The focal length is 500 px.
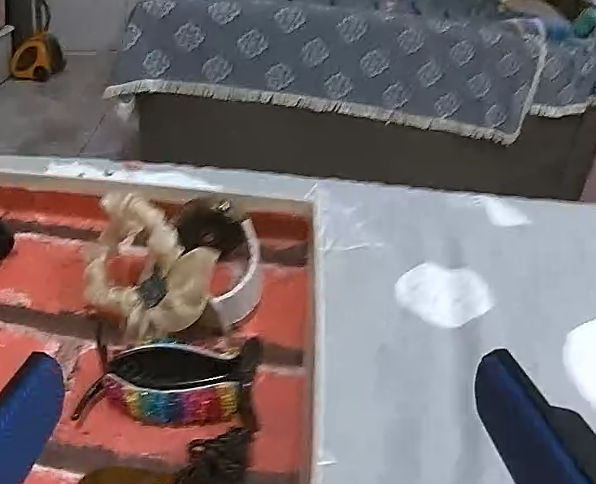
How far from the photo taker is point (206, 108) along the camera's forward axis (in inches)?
56.52

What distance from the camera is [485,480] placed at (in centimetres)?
19.4

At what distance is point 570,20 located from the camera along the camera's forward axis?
2.620m

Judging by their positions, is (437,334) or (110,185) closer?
(437,334)

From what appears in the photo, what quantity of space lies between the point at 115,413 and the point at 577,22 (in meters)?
3.159

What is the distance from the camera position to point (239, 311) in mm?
256

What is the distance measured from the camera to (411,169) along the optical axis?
64.02 inches

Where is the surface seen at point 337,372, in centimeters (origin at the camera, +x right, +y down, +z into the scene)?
(2.0, 6.5, 24.5)

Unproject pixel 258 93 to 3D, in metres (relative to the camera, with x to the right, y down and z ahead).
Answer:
(-0.111, -0.432, 1.416)

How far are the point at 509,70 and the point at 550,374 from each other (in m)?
1.440

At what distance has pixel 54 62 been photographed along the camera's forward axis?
2.728 meters

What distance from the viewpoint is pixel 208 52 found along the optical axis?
1.330m

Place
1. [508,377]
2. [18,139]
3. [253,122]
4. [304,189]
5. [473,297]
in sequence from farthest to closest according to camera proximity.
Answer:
[18,139], [253,122], [304,189], [473,297], [508,377]

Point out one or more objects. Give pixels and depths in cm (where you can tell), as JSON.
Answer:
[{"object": "bed", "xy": [347, 56], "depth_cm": 138.1}, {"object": "white headband", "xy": [242, 300], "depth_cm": 25.4}, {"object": "pale plastic cover", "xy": [469, 431], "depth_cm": 21.6}, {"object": "rainbow clip", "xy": [176, 390], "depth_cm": 19.9}, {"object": "beige scrunchie", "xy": [144, 268]}]

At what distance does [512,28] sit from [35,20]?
2.732 meters

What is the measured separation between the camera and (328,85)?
56.07 inches

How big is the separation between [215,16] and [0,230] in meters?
1.173

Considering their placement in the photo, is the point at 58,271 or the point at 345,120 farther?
the point at 345,120
